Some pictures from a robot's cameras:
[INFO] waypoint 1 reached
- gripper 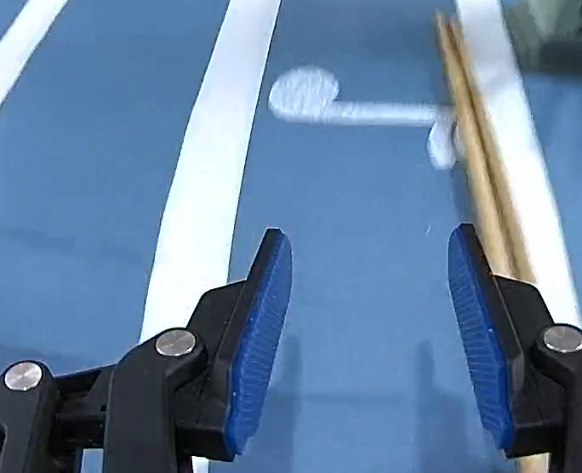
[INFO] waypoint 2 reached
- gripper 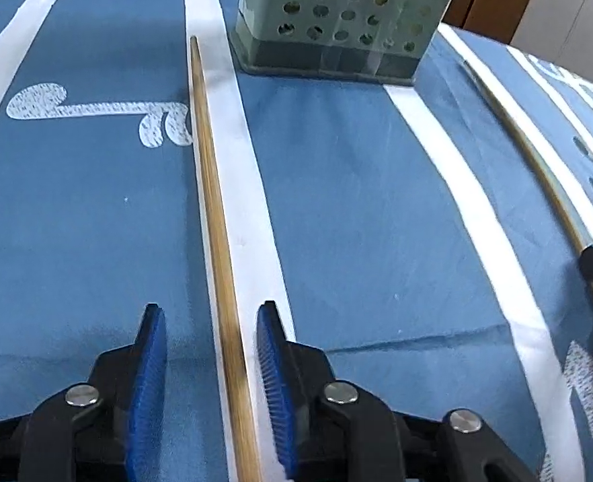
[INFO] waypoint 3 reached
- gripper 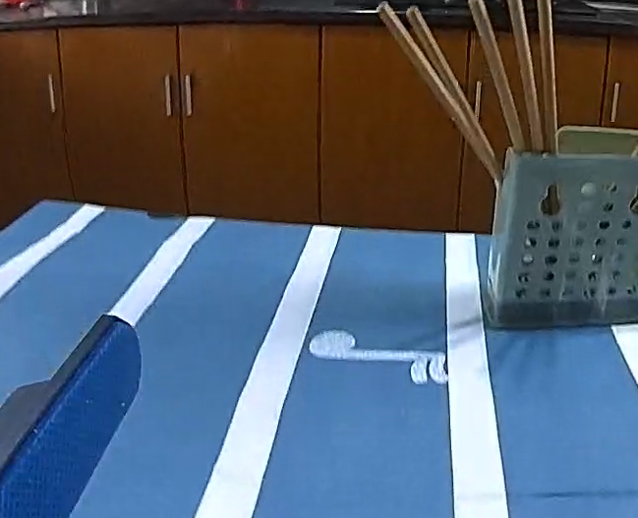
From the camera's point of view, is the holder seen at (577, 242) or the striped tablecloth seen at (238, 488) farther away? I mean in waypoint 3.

the holder

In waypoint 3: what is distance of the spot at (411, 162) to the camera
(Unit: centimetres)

approx. 158.4 centimeters

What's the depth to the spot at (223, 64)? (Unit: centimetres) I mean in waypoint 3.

approx. 150.8 centimeters

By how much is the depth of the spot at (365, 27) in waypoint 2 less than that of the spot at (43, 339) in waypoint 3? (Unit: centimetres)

20.3 centimeters

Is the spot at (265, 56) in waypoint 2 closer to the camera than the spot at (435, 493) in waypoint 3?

yes

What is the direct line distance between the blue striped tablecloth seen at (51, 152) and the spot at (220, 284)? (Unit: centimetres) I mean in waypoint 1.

approx. 10.0 centimeters

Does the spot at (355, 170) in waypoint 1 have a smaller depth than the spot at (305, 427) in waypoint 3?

yes

